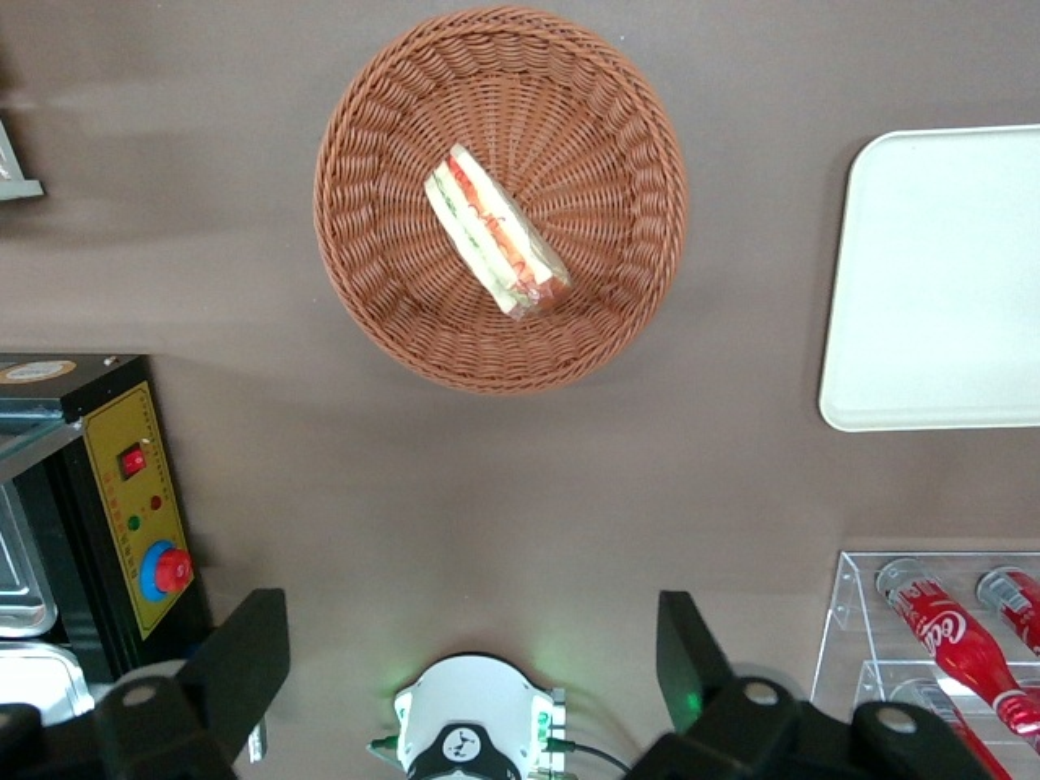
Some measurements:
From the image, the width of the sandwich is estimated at 5.5cm.
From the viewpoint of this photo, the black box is 59.2cm away.
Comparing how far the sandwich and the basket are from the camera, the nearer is the sandwich.
